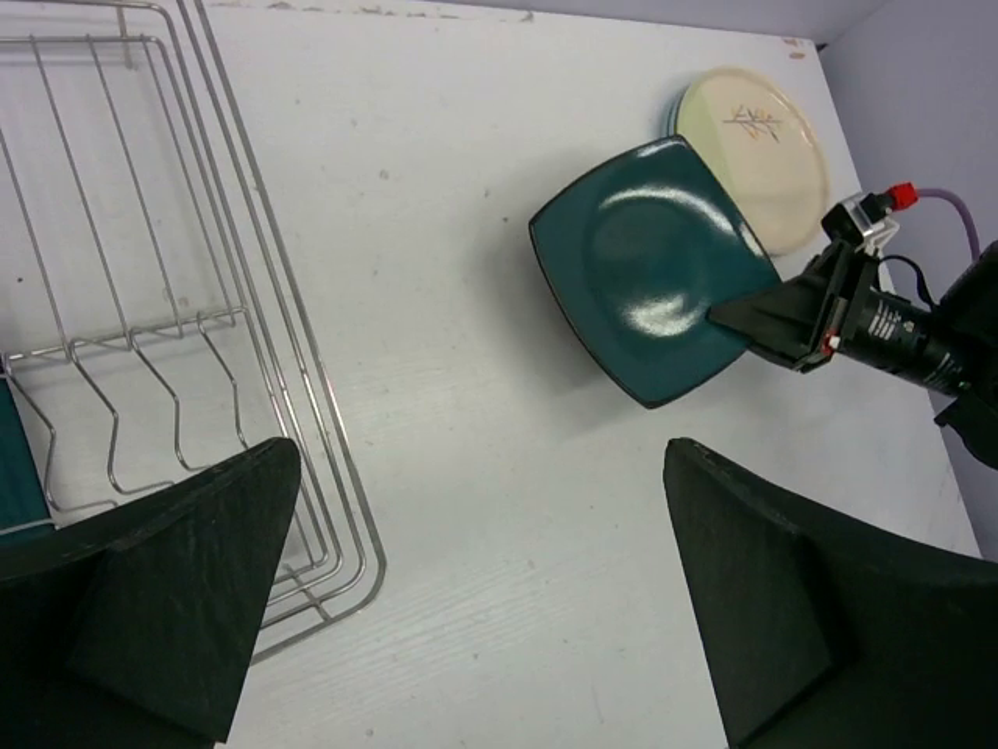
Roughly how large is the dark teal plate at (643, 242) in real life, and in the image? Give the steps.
True size: about 18.6 cm
Opposite edges: (590, 171), (722, 369)
Apparent size = sqrt((722 - 590)^2 + (369 - 171)^2) = 238 px
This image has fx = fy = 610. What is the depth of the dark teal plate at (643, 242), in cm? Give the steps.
Depth = focal length * true size / apparent size = 610 * 18.6 / 238 = 47.7 cm
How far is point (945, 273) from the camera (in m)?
0.74
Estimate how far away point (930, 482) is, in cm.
71.4
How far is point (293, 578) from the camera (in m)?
0.40
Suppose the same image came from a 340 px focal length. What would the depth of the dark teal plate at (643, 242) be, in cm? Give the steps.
Depth = focal length * true size / apparent size = 340 * 18.6 / 238 = 26.6 cm
